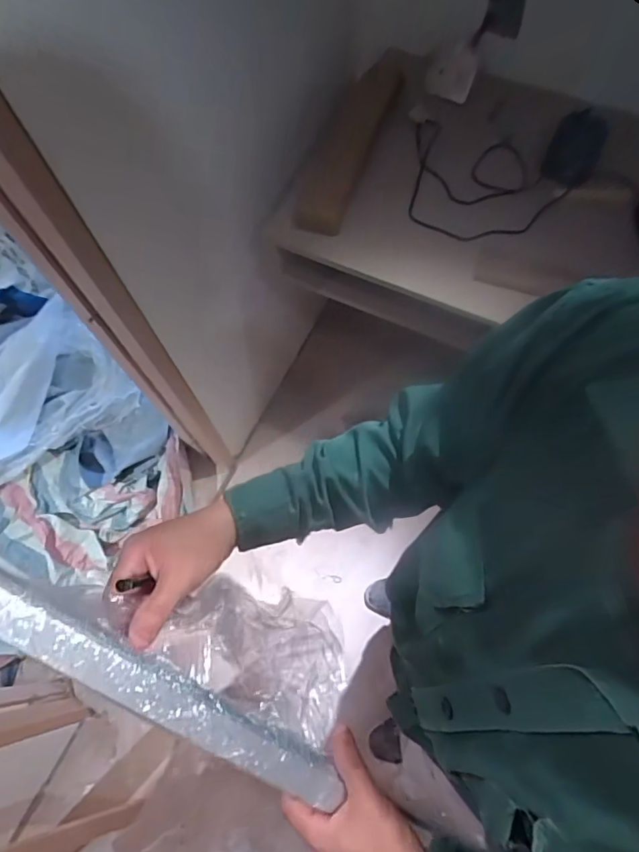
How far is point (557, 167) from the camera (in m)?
0.950
